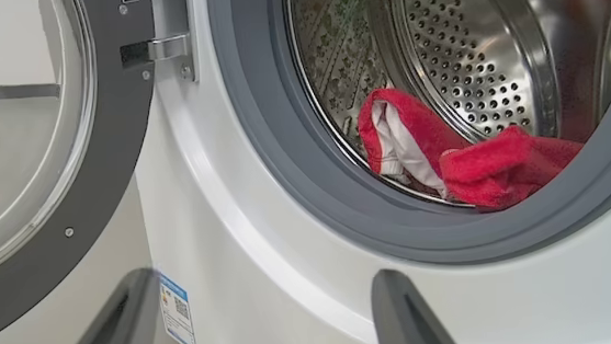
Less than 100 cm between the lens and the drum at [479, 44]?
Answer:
yes
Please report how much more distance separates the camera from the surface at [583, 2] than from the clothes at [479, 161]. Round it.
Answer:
21 cm
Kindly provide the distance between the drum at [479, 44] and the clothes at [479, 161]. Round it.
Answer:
35 cm
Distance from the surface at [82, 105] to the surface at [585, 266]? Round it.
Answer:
38 cm
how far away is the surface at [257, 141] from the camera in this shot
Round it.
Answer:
48 cm
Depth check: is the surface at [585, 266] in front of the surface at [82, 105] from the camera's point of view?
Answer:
yes
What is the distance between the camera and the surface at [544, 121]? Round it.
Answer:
69 cm
